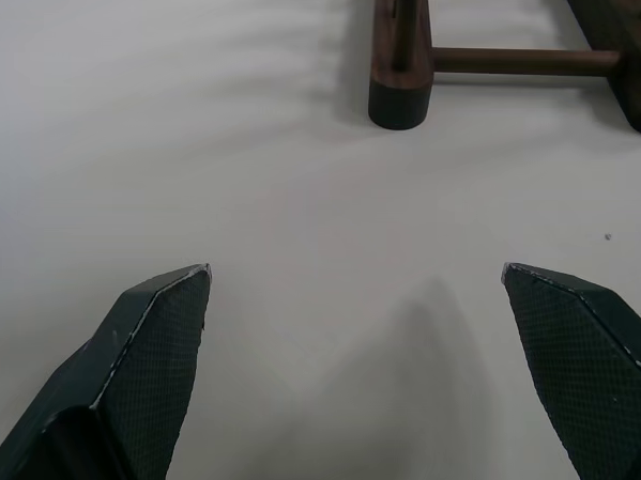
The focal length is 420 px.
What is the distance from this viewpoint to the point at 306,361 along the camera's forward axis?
4.51 inches

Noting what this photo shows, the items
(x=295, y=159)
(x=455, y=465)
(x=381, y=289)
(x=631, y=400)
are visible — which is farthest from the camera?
(x=295, y=159)

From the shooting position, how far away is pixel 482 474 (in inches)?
3.83

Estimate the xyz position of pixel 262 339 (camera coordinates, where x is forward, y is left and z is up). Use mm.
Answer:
(117, 16, -28)

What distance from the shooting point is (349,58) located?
19.5 centimetres

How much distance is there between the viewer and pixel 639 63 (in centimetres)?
16.2

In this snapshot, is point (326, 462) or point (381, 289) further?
point (381, 289)

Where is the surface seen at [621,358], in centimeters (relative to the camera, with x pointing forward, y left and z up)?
(6.3, -4.5, -1.8)

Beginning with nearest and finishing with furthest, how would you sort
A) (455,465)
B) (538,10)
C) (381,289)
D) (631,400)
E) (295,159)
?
(631,400) < (455,465) < (381,289) < (295,159) < (538,10)

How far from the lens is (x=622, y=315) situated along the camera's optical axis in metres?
0.069

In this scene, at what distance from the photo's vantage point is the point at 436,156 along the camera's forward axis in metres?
0.159

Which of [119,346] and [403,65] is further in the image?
[403,65]

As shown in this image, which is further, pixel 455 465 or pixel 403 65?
pixel 403 65

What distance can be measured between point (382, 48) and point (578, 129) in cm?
8.5

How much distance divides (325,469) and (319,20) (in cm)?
20.3

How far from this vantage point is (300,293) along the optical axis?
0.412ft

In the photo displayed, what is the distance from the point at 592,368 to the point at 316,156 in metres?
0.114

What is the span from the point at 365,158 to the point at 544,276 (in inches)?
3.43

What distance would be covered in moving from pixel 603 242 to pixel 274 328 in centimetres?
10.9

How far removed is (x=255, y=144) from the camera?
0.163 m

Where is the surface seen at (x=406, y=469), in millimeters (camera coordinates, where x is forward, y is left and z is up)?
(99, -20, -55)

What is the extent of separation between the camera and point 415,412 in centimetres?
10.7

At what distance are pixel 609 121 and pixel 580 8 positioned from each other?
3.12 inches
